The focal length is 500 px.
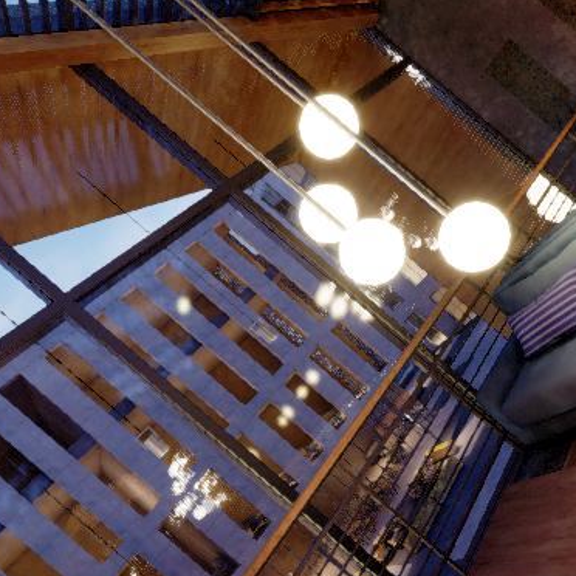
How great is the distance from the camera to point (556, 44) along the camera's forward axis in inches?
245

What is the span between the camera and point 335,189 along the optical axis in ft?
5.44

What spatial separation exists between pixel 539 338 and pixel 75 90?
556 cm

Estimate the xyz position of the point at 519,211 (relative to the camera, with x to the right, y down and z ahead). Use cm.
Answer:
(367, -118, 769)

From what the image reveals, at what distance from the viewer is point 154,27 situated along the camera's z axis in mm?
5786

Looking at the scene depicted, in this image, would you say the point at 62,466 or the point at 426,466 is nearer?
the point at 62,466

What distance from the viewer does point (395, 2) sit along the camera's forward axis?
23.7 ft

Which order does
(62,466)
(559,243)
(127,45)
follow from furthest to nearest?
(62,466) → (559,243) → (127,45)

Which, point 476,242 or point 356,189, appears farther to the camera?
point 356,189

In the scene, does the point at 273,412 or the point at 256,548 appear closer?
the point at 256,548

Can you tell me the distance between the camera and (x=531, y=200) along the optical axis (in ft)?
24.5

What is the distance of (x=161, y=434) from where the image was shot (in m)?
26.9

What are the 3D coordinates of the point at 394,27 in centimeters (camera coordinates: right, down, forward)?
(156, -367, 741)

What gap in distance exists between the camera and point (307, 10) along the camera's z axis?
6.88 metres

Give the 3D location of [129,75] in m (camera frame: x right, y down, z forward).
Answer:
(-1.81, -2.44, 6.28)

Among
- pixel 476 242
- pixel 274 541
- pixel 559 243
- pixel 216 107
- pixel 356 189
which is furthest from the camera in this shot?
pixel 356 189

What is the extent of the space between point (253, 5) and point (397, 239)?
5.77 metres

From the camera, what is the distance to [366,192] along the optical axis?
9.41 metres

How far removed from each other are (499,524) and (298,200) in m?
39.5

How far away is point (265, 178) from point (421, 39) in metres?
35.3

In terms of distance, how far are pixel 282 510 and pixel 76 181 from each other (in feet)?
54.9

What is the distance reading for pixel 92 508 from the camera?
18.1 metres

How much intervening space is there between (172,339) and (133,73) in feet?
85.2
